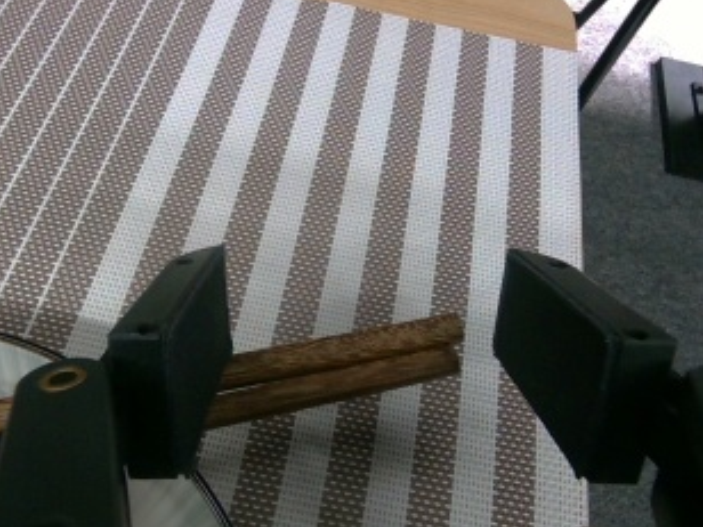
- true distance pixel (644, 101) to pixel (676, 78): 9.1 cm
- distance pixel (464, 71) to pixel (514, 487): 14.8 cm
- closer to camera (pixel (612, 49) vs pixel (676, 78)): pixel (612, 49)
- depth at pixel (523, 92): 19.7 cm
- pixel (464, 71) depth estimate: 19.7 cm
